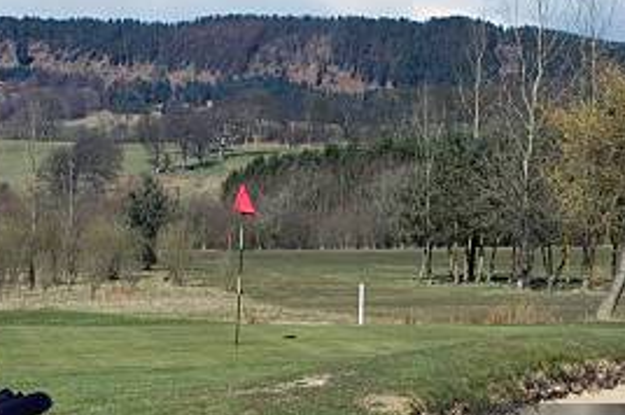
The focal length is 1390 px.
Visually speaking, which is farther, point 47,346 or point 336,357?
point 47,346

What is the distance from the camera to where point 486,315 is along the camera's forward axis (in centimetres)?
4099

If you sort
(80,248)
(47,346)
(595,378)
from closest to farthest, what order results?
1. (595,378)
2. (47,346)
3. (80,248)

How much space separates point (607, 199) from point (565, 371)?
2436 cm

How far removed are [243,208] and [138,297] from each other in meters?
37.7

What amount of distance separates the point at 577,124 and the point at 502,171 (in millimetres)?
33778

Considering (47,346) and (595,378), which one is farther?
(47,346)

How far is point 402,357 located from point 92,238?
182 ft

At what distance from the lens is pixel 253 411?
15.6 meters

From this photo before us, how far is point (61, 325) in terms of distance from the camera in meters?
37.1

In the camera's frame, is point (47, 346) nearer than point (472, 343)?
No

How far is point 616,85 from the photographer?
146 ft

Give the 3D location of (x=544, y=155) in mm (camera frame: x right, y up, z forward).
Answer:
(12071, 2717, 72547)

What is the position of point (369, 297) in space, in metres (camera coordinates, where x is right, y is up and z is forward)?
(3.11, -4.88, 75.49)

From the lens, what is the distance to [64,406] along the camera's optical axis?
56.0ft

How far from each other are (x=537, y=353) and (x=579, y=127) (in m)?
23.7

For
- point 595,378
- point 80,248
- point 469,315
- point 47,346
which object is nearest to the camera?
point 595,378

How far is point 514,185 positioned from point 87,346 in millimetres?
48918

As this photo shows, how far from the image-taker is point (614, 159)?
1751 inches

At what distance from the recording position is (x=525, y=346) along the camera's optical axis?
22123mm

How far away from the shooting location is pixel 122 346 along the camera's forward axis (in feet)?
93.8

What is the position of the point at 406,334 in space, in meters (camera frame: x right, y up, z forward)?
(2.05, -2.75, 29.98)

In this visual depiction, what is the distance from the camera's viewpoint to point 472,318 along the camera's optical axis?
4131 centimetres
